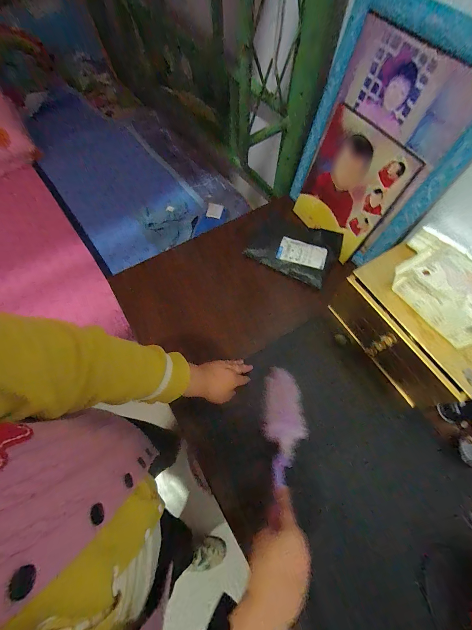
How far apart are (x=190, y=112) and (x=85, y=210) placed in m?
0.855

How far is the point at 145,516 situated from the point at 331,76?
0.910m

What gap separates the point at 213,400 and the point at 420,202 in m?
0.594

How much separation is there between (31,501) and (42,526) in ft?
0.068

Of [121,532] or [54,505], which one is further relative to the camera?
[121,532]

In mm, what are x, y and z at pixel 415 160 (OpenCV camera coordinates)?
(360, -310, 530)

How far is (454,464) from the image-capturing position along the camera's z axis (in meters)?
0.582

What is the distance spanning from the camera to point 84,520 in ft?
0.766

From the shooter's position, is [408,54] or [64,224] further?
[64,224]

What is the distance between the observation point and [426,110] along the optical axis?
0.488m

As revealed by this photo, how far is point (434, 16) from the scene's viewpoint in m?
0.422

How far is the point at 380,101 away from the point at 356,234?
0.273 m

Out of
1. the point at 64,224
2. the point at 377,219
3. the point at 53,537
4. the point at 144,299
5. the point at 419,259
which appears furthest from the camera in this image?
the point at 64,224

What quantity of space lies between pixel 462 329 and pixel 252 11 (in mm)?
692

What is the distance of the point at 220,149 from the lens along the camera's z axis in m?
0.985

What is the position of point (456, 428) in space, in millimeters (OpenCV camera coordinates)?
(499, 257, 597)

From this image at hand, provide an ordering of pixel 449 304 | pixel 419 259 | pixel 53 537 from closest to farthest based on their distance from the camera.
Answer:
pixel 53 537
pixel 449 304
pixel 419 259

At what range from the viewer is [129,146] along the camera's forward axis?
1.159 meters

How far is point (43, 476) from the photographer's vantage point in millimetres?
210

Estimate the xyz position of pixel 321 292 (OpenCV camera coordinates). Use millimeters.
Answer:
(237, -61, 732)

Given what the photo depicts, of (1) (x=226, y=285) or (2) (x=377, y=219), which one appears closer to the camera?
(2) (x=377, y=219)

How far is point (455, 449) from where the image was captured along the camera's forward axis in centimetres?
58.9

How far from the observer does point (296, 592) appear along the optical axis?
326mm
